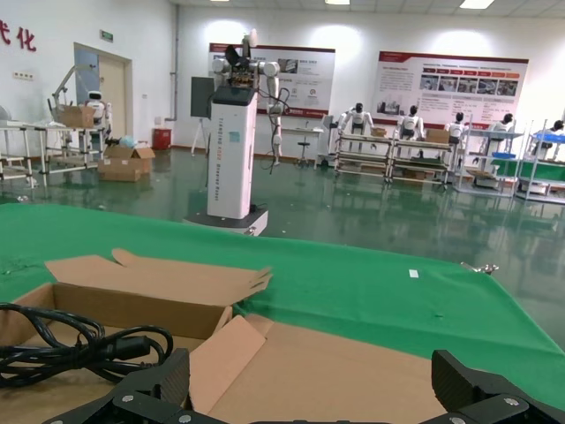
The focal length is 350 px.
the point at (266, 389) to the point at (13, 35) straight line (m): 5.8
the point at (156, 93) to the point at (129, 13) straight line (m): 1.4
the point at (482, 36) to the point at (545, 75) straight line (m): 1.2
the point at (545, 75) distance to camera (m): 5.7
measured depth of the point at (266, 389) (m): 0.4
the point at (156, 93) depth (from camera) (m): 6.7
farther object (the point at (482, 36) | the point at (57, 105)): point at (482, 36)
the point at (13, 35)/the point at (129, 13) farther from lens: point at (129, 13)
